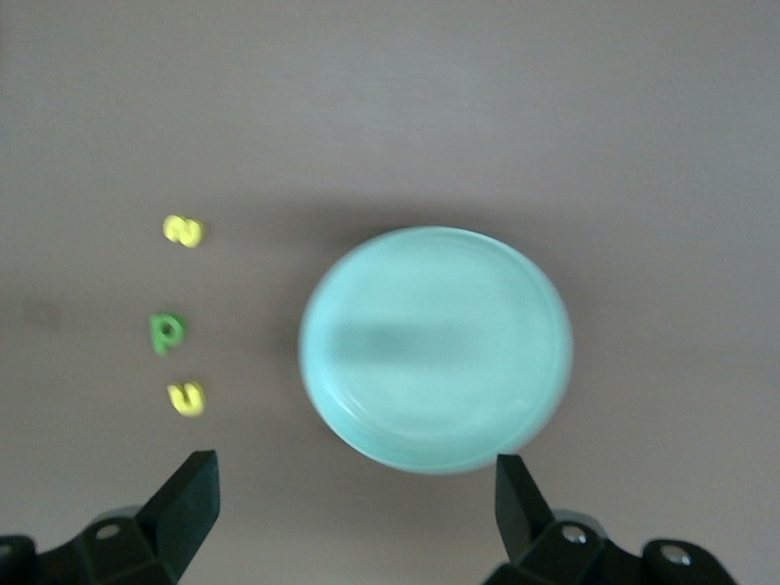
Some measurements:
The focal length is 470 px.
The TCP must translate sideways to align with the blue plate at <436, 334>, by 4.7 centimetres to the right.
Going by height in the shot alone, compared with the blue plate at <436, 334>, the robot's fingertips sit lower.
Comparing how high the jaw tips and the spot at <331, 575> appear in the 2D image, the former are higher.
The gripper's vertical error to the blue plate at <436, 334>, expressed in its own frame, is 0.5 centimetres up.
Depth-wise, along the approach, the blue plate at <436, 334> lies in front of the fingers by 20.5 centimetres.
